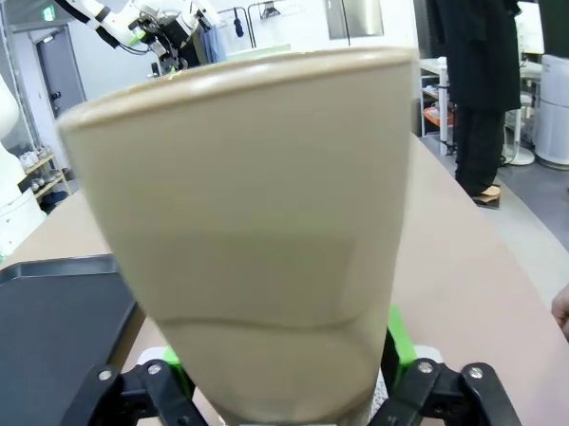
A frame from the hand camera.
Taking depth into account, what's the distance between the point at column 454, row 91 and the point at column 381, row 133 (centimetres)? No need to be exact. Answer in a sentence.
My estimate is 200 cm.
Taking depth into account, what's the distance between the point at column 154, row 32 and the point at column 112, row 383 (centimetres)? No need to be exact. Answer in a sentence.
My estimate is 64 cm.
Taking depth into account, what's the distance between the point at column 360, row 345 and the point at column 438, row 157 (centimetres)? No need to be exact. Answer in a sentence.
My estimate is 275 cm.
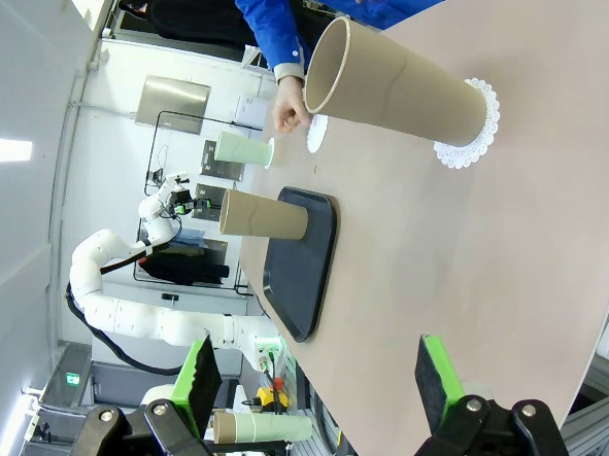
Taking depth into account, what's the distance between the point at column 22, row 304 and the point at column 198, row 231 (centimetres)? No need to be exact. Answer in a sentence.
My estimate is 219 cm.
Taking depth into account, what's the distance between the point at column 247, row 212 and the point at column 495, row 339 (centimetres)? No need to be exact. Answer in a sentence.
My estimate is 48 cm.
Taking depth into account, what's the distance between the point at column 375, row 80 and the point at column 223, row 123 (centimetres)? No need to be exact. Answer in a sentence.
My estimate is 430 cm.
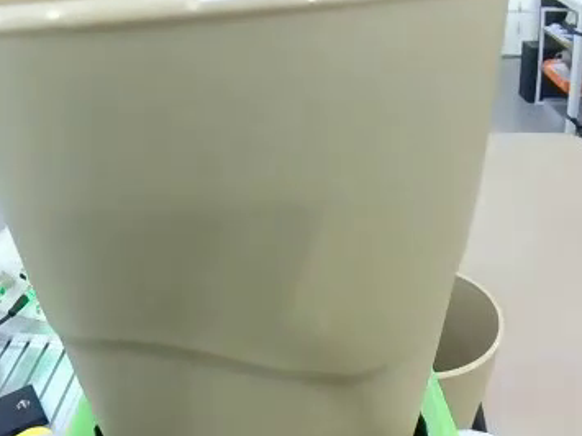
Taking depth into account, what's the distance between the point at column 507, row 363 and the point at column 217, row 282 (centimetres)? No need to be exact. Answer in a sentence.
My estimate is 46 cm.
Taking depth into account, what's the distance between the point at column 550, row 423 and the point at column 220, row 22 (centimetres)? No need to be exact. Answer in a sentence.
My estimate is 45 cm.
